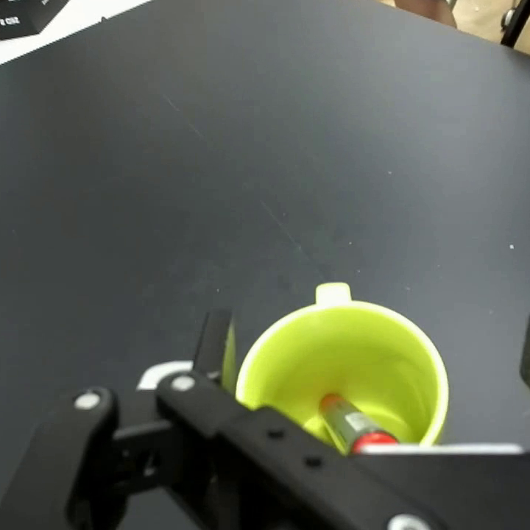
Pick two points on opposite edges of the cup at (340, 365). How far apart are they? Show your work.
Real size: about 8.4 cm
Opposite edges: (266, 330), (446, 416)
Apparent size = sqrt((446 - 266)^2 + (416 - 330)^2) = 199 px
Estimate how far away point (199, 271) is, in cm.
41.4
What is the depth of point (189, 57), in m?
0.664
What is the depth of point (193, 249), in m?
0.432
